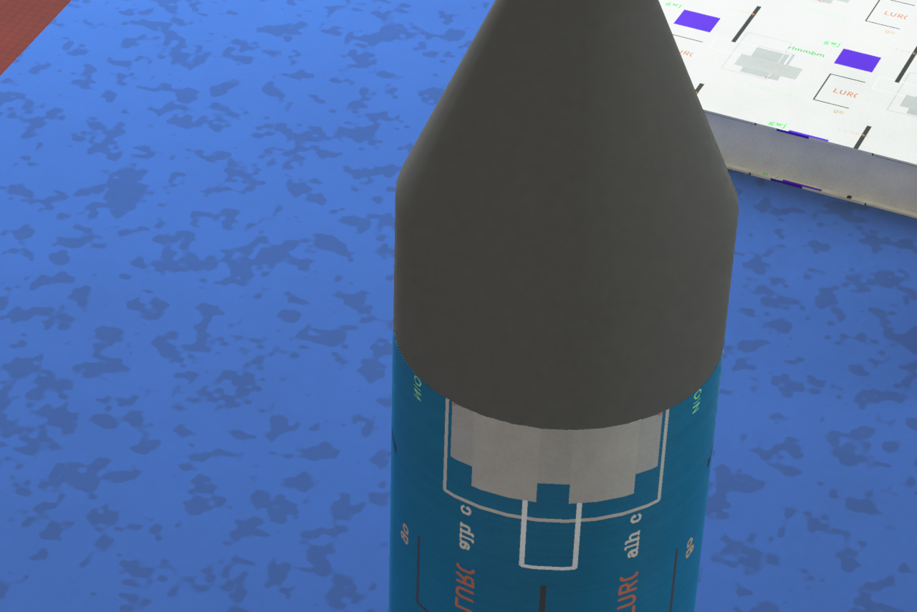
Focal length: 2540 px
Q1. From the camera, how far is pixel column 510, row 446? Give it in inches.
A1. 22.0 inches.

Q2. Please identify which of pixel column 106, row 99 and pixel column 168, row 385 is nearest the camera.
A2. Pixel column 168, row 385.

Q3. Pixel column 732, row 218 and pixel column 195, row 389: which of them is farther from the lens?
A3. Pixel column 195, row 389.

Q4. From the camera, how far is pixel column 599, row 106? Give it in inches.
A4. 20.6 inches.

